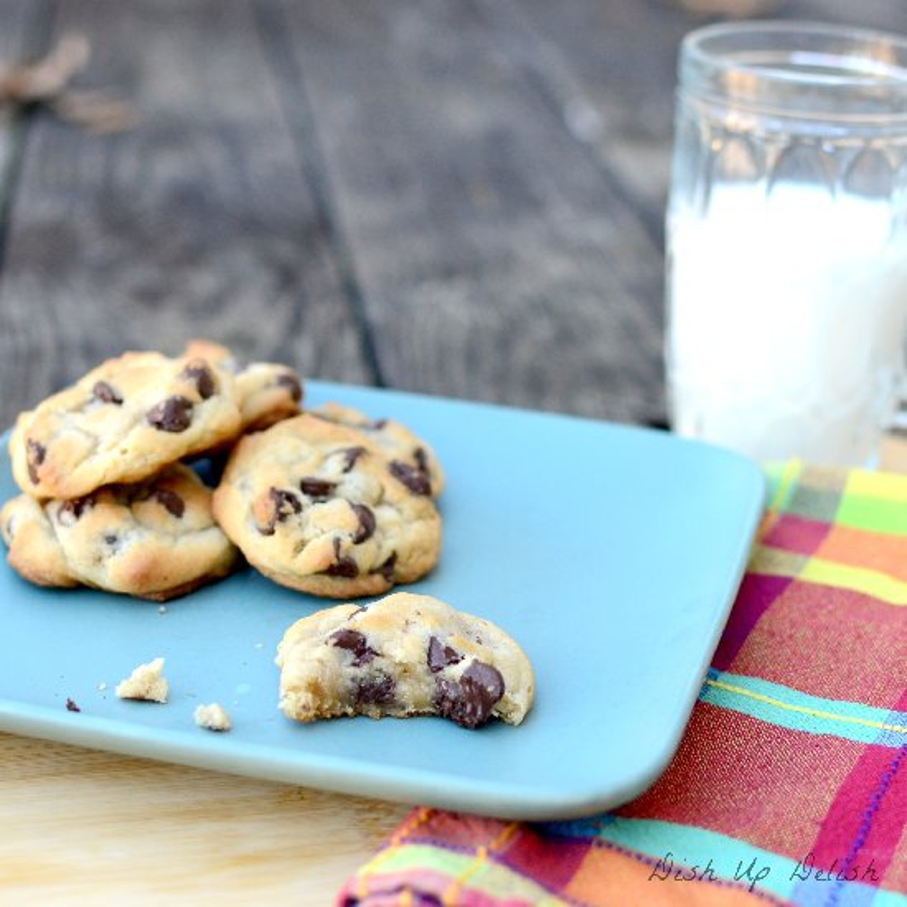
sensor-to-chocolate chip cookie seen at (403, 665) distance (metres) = 0.493
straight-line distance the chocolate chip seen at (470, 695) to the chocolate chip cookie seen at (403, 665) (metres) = 0.018
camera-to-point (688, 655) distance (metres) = 0.520
